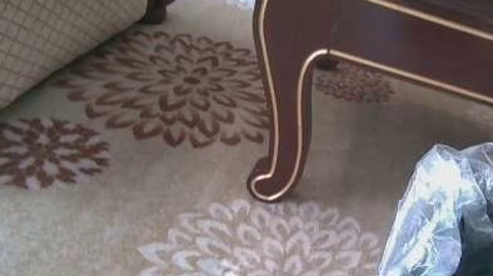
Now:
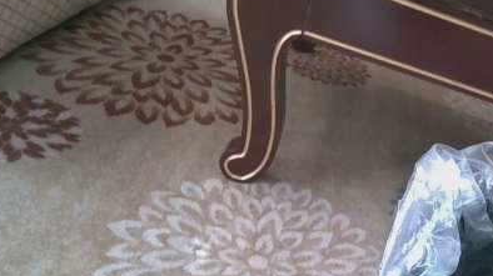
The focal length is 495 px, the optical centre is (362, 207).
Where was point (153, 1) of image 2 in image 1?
[178, 25]
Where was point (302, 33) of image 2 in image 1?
[327, 51]
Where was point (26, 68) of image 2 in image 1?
[58, 94]
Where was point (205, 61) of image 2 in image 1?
[230, 82]
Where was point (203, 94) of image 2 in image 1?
[229, 115]
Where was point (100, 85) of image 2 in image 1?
[129, 109]
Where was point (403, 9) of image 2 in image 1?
[430, 25]
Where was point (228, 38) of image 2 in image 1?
[253, 58]
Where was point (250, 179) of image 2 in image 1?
[278, 199]
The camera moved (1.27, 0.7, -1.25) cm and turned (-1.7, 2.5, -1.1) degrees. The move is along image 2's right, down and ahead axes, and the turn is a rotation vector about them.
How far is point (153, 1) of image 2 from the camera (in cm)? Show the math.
In image 1: (178, 25)
Lens distortion: small
Corrected for the turn = (178, 25) rotated by (1.7, -2.5, 1.1) degrees = (154, 1)
Shift in x = 154 - 153 = 1 px, too small to triangulate
Depth by eye ≈ 138.1 cm
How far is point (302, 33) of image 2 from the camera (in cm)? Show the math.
In image 1: (327, 51)
Lens distortion: small
Corrected for the turn = (327, 51) rotated by (1.7, -2.5, 1.1) degrees = (308, 33)
Shift in x = 308 - 302 = 6 px, too small to triangulate
Depth by eye ≈ 73.8 cm
